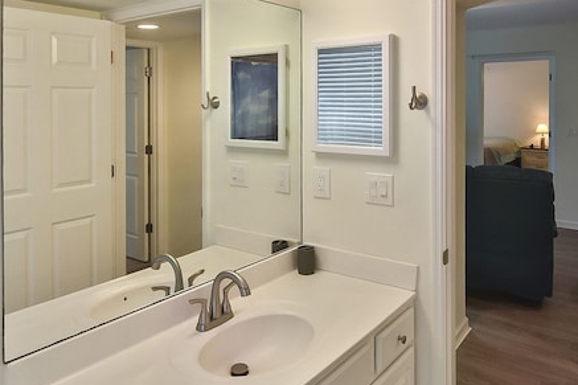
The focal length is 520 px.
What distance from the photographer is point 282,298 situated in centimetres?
191

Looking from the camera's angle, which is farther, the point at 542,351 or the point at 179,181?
the point at 542,351

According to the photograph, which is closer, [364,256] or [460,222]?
[364,256]

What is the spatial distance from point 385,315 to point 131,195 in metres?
0.91

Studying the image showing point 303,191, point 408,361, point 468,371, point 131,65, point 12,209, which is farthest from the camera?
point 468,371

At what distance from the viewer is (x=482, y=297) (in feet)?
13.5

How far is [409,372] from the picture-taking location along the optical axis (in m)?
1.93

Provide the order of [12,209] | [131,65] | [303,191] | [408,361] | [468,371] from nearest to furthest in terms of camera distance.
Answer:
[12,209] → [131,65] → [408,361] → [303,191] → [468,371]

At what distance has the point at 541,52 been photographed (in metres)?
6.22

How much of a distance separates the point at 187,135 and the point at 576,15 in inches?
201

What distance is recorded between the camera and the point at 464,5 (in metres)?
3.18

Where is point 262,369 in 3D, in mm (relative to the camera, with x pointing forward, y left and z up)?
(1652, 84, -564)

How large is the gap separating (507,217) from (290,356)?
2742mm

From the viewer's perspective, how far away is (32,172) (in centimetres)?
130

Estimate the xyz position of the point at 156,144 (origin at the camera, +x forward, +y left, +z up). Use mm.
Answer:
(1736, 434, 156)

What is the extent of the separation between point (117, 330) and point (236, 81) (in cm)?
106

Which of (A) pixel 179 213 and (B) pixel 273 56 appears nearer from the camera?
(A) pixel 179 213

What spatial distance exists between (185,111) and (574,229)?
5.80 metres

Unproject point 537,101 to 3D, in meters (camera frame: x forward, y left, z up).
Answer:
(8.65, -4.14, 1.52)

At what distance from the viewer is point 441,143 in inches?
74.1

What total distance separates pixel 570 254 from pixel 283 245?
4190mm

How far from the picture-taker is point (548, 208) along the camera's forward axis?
12.2 ft

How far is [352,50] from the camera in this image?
2.08m
